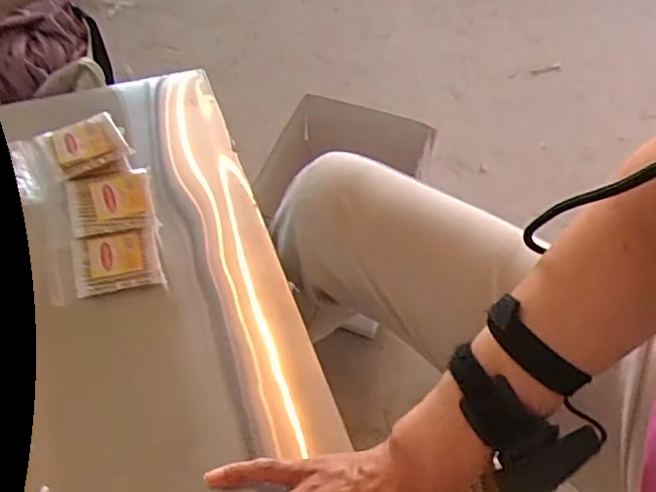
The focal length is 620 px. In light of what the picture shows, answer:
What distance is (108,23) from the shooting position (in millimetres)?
1413

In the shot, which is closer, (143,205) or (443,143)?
(143,205)

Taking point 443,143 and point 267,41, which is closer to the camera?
point 443,143

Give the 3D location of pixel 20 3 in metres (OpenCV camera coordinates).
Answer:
(-0.501, -0.396, 1.011)

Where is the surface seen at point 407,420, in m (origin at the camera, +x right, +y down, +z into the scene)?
(0.055, 0.120, 0.425)

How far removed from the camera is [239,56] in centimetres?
137.0

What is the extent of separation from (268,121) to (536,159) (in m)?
0.559

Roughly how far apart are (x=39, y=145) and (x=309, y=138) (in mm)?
506

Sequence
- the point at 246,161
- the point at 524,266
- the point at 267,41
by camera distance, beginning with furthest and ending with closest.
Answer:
the point at 267,41 → the point at 246,161 → the point at 524,266

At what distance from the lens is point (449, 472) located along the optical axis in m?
0.396

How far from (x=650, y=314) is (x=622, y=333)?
0.062 feet

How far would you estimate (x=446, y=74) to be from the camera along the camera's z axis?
1384 millimetres

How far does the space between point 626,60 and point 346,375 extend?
1.075 m

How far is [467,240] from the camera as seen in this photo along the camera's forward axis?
1.729 feet

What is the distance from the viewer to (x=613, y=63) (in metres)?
1.458

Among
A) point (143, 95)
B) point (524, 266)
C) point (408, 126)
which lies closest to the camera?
point (524, 266)

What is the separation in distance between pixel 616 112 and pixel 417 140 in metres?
0.668

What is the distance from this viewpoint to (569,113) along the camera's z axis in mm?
1372

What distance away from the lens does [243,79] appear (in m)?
1.333

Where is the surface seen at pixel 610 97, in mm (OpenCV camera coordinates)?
(639, -337, 1402)

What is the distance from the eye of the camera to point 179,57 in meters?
1.344

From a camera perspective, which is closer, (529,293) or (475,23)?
(529,293)

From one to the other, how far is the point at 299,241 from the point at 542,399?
0.917ft
